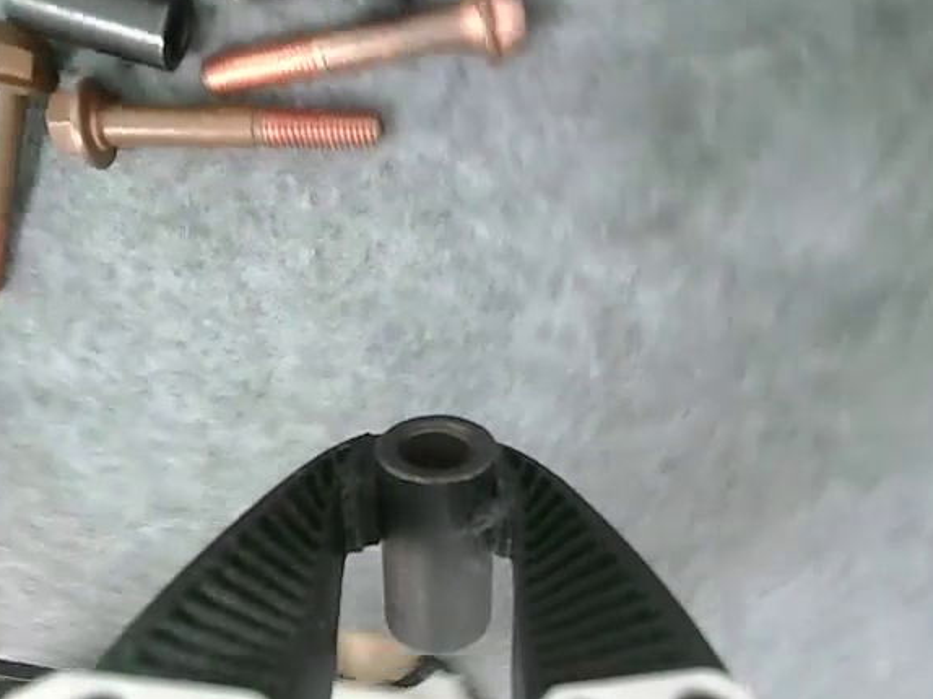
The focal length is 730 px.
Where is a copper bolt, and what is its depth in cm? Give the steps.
Position in the image: (483, 21)
Edges: (218, 92), (524, 12)
Size in pixels = √((524 - 218)² + (92 - 12)²) = 316 px
Physical size ≈ 7.3 cm
Distance = focal length × physical size / size in pixels = 730 × 7.3 / 316 = 16.9 cm
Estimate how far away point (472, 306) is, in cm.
20.5
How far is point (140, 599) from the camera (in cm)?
26.3
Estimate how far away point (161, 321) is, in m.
0.209
